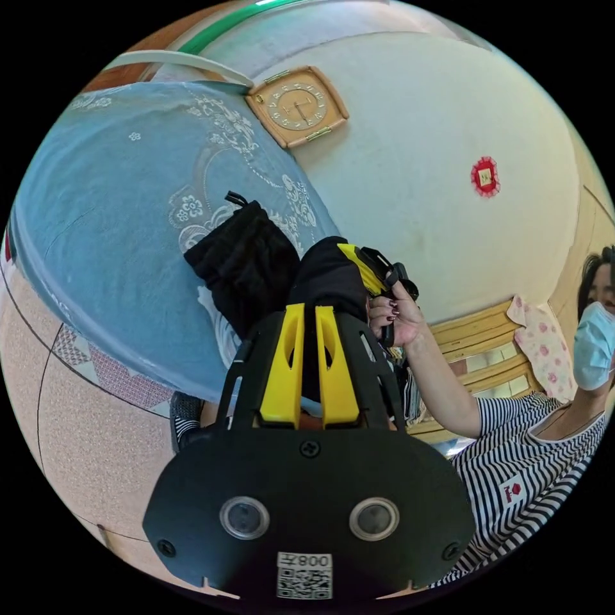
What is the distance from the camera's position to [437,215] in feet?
2.730

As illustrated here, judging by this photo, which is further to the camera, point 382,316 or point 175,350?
point 382,316

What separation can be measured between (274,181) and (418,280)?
127.3cm

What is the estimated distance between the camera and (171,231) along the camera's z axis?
0.566 ft

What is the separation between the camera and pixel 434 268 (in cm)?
115.0

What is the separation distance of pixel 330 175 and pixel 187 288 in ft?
3.065

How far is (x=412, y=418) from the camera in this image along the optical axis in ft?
3.134

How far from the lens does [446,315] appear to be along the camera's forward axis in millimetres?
1568

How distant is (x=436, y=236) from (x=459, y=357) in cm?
119.6

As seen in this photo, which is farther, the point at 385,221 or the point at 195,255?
the point at 385,221

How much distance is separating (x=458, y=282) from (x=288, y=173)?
4.956 ft

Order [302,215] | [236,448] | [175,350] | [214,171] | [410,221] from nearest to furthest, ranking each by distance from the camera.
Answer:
1. [236,448]
2. [175,350]
3. [214,171]
4. [302,215]
5. [410,221]

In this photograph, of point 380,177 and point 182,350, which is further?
point 380,177

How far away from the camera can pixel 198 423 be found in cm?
51.5

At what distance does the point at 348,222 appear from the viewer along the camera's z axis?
38.59 inches

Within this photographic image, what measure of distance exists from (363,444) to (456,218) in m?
1.335

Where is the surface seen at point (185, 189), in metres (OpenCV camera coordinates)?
(-0.189, -0.189, 0.194)

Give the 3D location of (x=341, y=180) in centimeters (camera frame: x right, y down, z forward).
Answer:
(16.2, -69.4, 78.6)

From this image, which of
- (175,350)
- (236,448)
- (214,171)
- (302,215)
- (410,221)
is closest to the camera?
(236,448)

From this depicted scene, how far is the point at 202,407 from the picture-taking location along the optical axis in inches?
23.18

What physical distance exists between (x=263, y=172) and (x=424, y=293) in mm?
1498

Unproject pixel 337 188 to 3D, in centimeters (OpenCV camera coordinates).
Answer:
(14.8, -66.8, 81.8)

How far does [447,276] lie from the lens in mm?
1186
